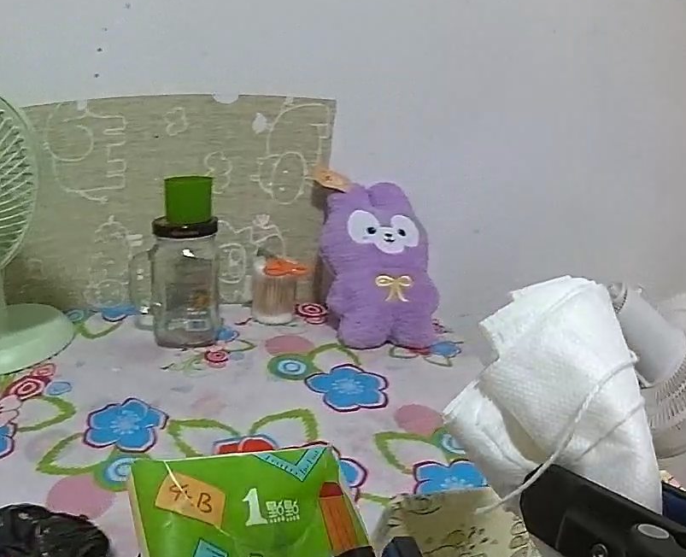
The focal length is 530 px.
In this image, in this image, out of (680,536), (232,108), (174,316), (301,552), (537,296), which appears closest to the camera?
(680,536)

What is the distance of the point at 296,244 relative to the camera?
71.0 centimetres

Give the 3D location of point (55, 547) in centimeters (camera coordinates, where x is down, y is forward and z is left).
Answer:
(14.4, 23.4, 16.1)

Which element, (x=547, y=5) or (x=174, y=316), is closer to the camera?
(x=174, y=316)

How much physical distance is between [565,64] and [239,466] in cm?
81.0

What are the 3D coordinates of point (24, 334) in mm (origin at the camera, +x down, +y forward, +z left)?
(48, 518, 359)

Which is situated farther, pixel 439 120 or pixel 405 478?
pixel 439 120

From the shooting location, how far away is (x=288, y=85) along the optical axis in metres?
0.644

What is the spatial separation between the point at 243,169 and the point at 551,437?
602mm

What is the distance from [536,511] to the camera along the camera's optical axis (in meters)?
0.112

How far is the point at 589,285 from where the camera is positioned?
137mm

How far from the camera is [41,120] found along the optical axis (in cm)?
57.3

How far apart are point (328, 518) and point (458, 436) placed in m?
0.041

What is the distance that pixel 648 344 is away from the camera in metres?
0.683

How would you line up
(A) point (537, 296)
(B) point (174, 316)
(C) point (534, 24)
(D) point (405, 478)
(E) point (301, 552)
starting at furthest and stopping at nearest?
(C) point (534, 24)
(B) point (174, 316)
(D) point (405, 478)
(A) point (537, 296)
(E) point (301, 552)

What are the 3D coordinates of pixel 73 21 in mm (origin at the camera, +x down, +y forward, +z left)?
(-346, 545, 314)

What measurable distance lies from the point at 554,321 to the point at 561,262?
2.489 ft

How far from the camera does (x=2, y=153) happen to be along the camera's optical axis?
0.391 meters

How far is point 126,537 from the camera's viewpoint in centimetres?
29.1

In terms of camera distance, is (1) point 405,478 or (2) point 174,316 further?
(2) point 174,316

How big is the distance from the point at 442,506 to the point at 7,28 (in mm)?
703

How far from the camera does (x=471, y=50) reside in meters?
0.681

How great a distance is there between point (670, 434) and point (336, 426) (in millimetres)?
525
